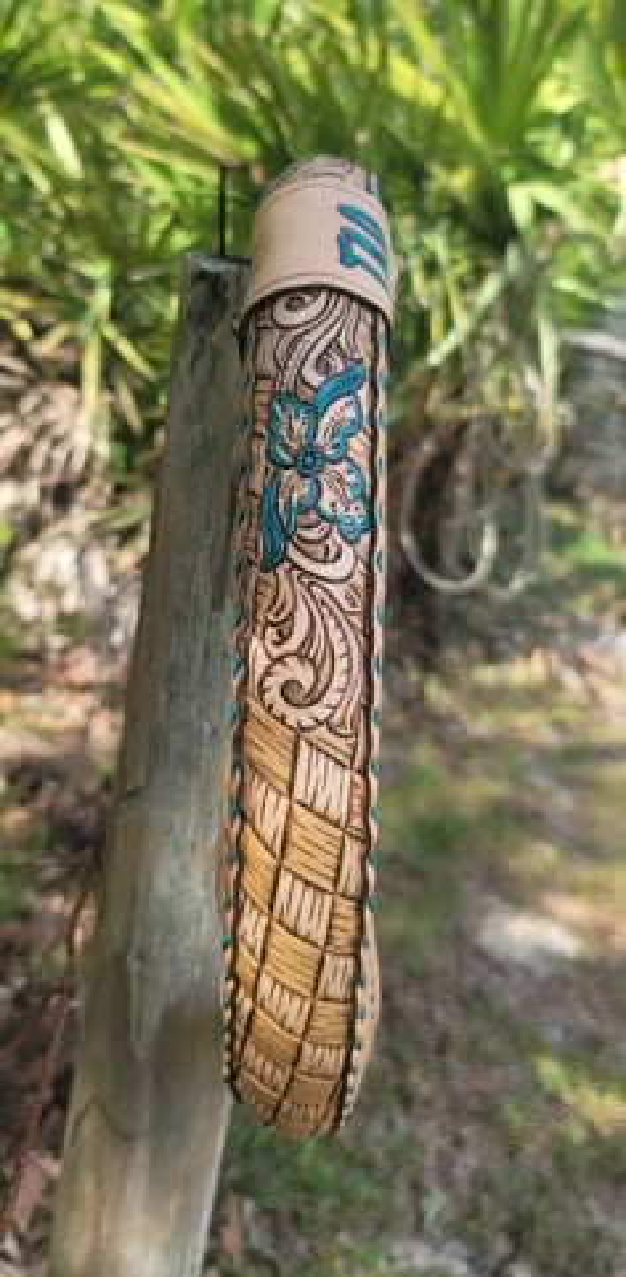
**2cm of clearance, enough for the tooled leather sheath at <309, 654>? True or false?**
false

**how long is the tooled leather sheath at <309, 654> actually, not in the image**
33.0cm

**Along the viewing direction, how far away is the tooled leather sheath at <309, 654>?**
66.4cm

